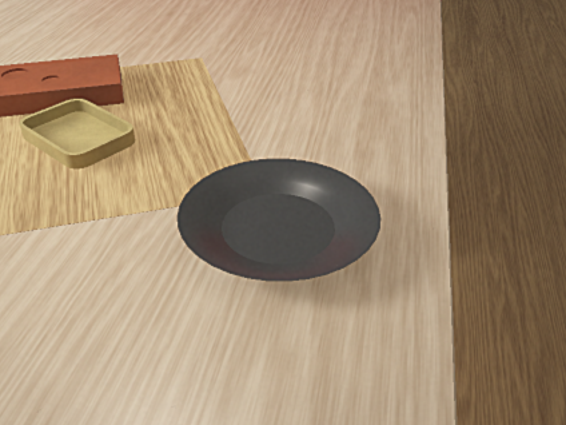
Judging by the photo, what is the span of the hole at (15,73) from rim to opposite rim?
4 cm

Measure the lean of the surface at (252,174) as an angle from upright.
63°

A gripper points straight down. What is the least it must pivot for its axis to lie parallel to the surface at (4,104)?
0°

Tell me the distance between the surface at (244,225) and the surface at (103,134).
27 cm

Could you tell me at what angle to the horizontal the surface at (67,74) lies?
0°

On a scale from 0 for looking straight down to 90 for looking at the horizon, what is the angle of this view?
53°

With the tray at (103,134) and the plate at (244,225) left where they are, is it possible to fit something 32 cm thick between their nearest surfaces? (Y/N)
N

